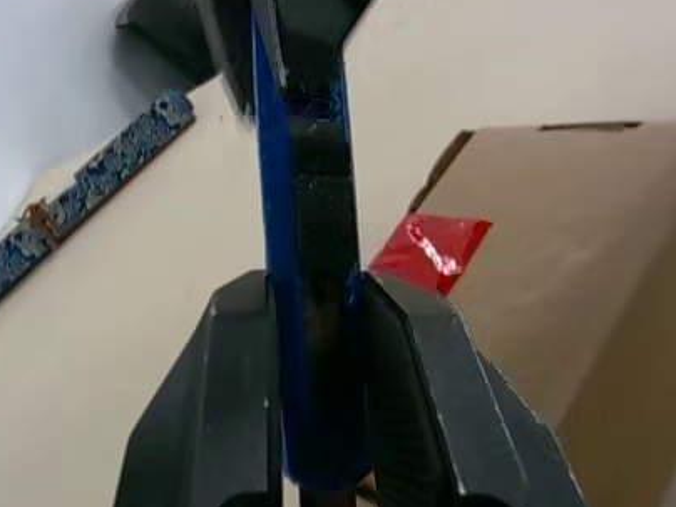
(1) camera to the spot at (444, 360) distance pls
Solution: 72 mm
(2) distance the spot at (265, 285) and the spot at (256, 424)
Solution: 29 mm
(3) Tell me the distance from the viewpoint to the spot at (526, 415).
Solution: 69 mm
